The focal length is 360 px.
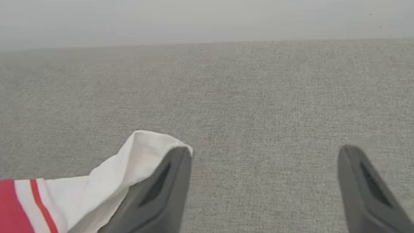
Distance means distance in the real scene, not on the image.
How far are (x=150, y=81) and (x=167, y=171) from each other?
291mm

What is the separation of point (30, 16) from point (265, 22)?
409mm

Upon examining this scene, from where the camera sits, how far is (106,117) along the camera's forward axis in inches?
13.30

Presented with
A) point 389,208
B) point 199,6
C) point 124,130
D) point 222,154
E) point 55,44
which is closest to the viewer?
point 389,208

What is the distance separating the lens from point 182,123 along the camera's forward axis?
1.020 ft

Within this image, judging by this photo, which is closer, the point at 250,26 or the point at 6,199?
the point at 6,199

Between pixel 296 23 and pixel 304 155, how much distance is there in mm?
361

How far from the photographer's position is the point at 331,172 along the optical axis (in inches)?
9.52

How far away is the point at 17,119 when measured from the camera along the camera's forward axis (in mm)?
365

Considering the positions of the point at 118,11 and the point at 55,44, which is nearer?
the point at 118,11

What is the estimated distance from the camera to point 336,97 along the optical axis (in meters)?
0.303

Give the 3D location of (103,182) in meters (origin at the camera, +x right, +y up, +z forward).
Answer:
(-0.066, -0.042, 0.242)

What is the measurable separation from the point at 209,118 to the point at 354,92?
128 millimetres

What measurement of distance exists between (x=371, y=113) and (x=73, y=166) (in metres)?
0.240

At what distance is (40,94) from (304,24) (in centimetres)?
38.4

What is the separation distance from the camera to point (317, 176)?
0.242 meters

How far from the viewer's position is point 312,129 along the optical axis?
0.907ft

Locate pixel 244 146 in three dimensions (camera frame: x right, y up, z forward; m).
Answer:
(0.029, -0.023, 0.276)

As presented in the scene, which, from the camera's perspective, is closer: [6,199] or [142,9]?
[6,199]

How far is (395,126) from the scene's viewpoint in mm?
263

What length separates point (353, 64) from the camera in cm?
34.4

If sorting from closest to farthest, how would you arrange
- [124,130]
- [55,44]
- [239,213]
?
[239,213] < [124,130] < [55,44]

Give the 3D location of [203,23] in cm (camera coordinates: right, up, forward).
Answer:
(-0.4, 15.2, 60.2)
